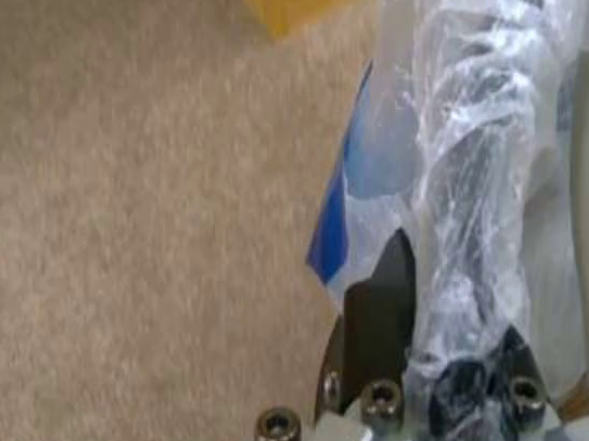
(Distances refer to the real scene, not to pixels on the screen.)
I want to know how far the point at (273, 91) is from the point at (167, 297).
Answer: about 20.2 centimetres
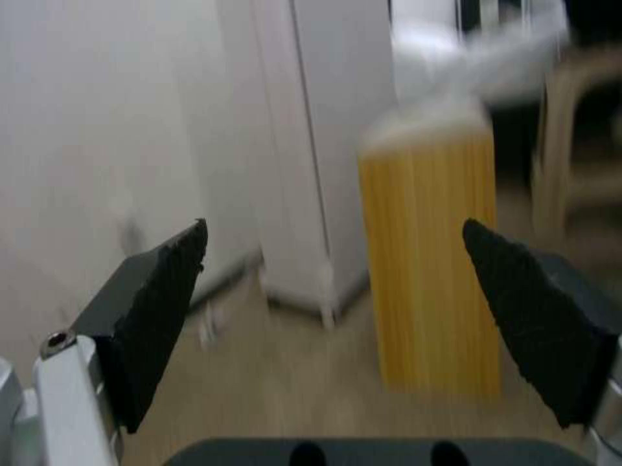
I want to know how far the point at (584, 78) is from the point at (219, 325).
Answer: about 138.9 centimetres
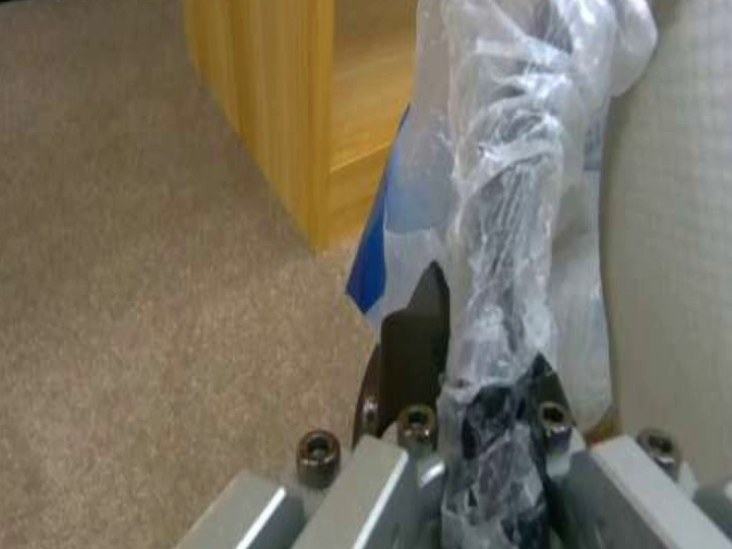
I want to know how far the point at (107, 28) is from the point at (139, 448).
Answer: about 58.7 centimetres
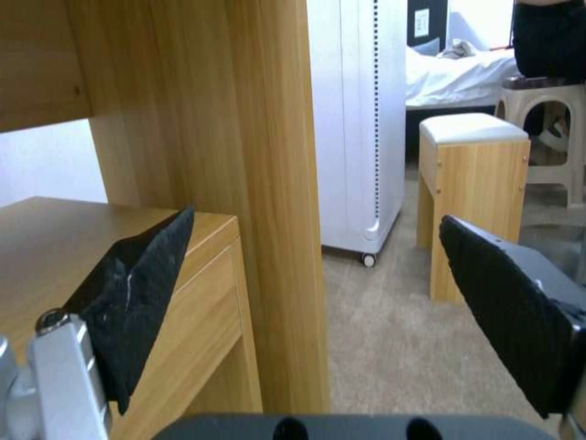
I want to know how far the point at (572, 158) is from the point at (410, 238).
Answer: about 85.1 centimetres
